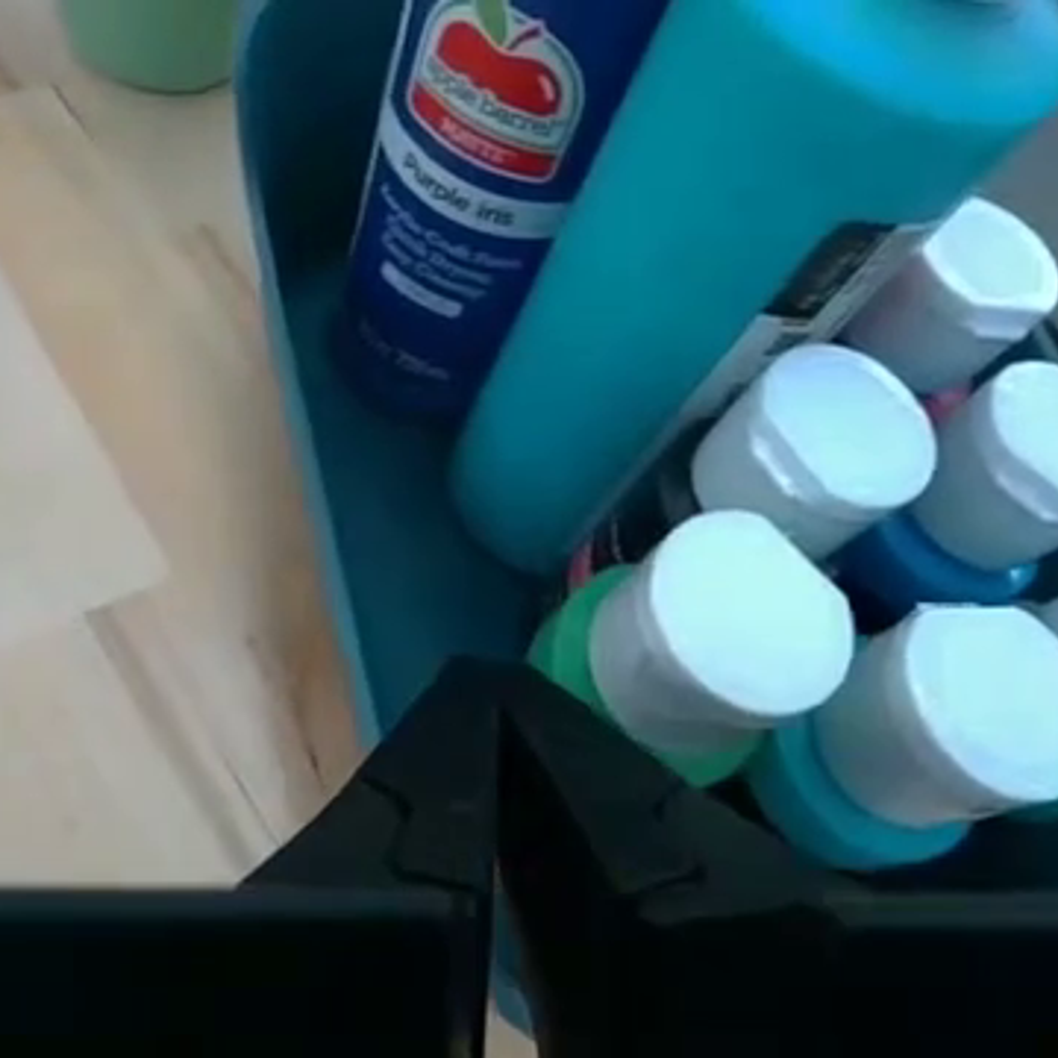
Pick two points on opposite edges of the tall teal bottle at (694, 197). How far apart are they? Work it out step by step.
Real size ≈ 4.4 cm
Edges: (615, 118), (827, 330)
Apparent size = √((827 − 615)² + (330 − 118)²) = 300 px
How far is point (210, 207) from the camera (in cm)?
25.9
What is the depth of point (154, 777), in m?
0.191
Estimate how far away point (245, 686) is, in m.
0.203
